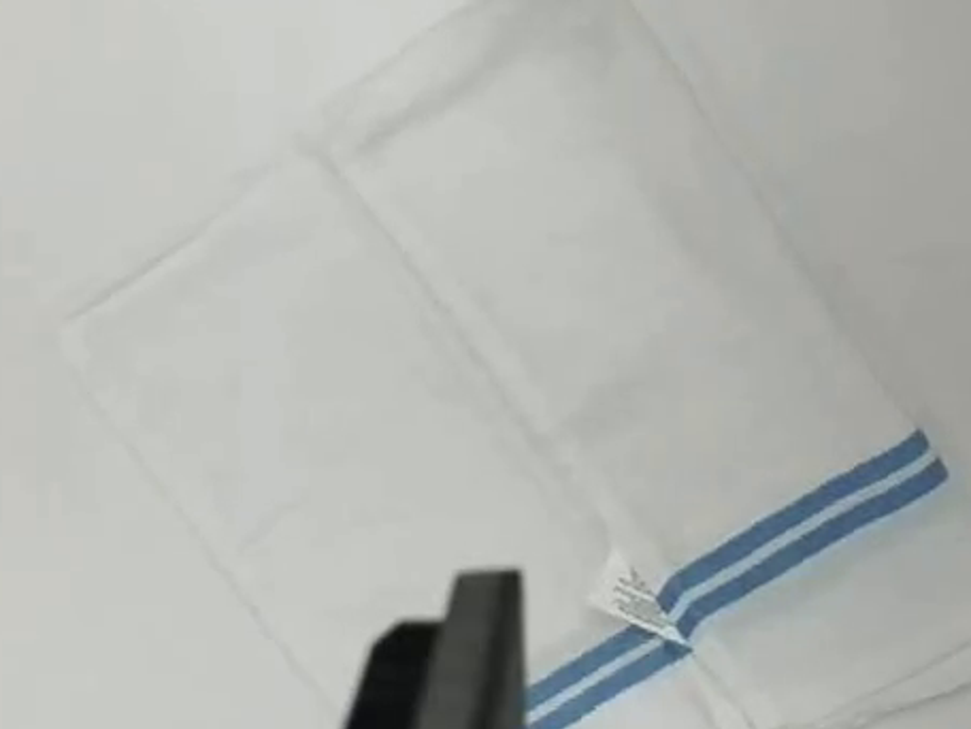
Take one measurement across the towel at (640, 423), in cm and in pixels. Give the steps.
Physical size ≈ 33.3 cm
Opposite edges: (390, 63), (852, 728)
Size in pixels = sqrt((852 - 390)^2 + (728 - 63)^2) = 810 px
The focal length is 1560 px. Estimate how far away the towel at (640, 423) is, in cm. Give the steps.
Depth = focal length * physical size / size in pixels = 1560 * 33.3 / 810 = 64.1 cm
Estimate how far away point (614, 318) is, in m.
0.633
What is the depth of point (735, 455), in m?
0.640
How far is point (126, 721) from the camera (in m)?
0.701
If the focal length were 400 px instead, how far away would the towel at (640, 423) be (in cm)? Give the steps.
Depth = focal length * physical size / size in pixels = 400 * 33.3 / 810 = 16.4 cm
